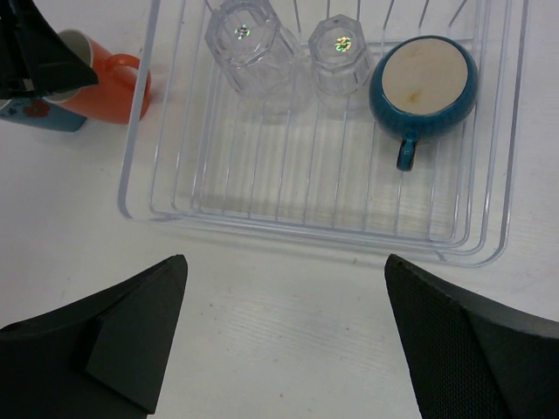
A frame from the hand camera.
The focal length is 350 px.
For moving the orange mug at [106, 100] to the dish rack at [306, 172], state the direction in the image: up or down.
down
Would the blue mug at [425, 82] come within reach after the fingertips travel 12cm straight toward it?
no
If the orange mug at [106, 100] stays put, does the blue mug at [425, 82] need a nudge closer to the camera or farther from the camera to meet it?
farther
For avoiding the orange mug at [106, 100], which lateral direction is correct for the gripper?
right
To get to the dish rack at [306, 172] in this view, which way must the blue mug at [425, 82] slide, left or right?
left
